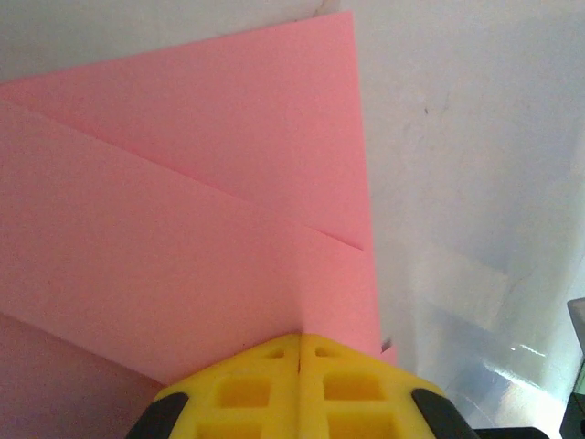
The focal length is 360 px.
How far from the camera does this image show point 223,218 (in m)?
0.071

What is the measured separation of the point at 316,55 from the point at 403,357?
4.34 inches

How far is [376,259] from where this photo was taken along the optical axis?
0.105 metres

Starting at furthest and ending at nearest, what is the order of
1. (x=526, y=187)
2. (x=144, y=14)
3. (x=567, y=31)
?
(x=526, y=187)
(x=567, y=31)
(x=144, y=14)

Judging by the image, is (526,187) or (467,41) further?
(526,187)

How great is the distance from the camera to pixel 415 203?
0.358ft

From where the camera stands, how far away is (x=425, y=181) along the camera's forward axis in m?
0.109

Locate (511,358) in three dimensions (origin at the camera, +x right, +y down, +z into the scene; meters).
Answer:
(0.133, 0.085, 0.217)

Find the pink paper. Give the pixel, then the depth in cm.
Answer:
[202, 230], 6.9 cm

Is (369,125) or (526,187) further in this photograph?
(526,187)

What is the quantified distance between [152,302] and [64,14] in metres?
0.048

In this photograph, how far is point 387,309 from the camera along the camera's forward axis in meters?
0.117

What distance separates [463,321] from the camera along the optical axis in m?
0.157

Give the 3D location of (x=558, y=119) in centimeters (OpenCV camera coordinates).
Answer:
(11.6, -4.3, 15.5)

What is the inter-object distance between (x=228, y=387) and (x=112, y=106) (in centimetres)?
5.5

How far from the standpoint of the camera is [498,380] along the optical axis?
8.41 inches

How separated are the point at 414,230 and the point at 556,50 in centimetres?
9.5

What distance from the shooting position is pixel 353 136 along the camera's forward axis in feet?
0.282
